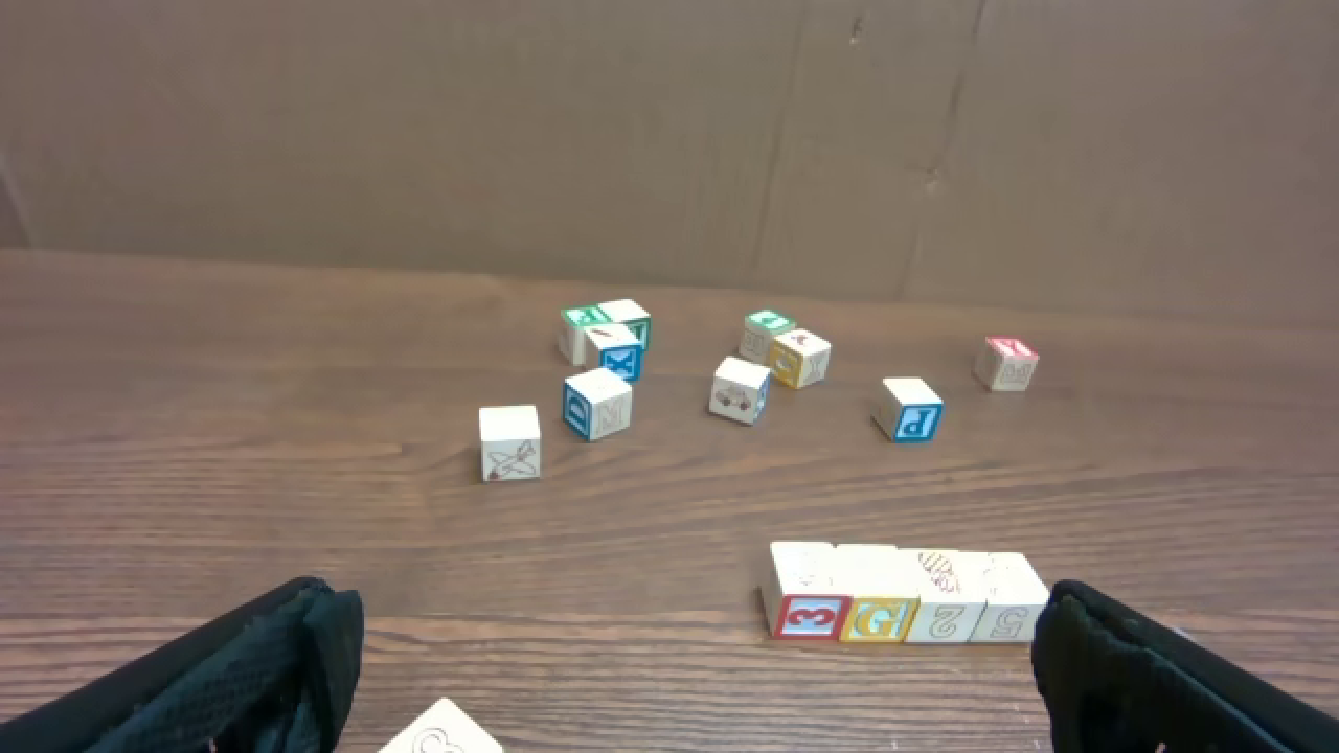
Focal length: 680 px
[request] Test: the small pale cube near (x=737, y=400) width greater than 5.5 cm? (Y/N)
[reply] N
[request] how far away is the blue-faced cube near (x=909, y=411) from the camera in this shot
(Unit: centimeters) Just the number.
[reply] 43.4
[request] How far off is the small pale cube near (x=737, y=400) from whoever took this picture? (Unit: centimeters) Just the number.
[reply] 44.0
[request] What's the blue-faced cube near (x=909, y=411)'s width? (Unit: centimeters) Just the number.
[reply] 4.2
